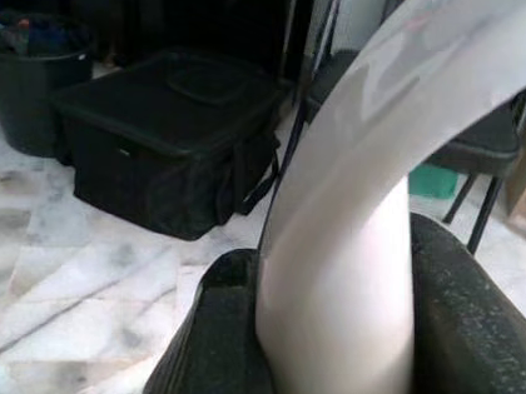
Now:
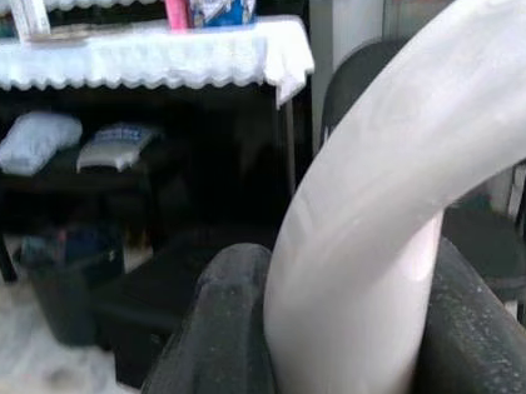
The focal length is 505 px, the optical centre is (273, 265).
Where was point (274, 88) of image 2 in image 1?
out of view
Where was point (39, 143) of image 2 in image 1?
out of view
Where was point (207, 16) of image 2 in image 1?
out of view
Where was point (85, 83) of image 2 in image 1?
out of view
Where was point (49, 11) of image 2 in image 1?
out of view
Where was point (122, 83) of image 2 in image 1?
out of view
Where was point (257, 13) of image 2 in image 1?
out of view
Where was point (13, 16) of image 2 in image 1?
out of view
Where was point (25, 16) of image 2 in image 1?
out of view
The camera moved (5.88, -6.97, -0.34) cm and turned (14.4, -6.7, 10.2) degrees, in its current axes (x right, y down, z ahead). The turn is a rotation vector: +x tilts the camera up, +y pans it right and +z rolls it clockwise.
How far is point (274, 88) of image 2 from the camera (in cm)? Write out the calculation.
Match in image 1: out of view, so can't triangulate
Depth by eye ≈ 110.4 cm
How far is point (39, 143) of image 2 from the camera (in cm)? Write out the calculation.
Match in image 1: out of view, so can't triangulate
Depth by eye ≈ 131.8 cm
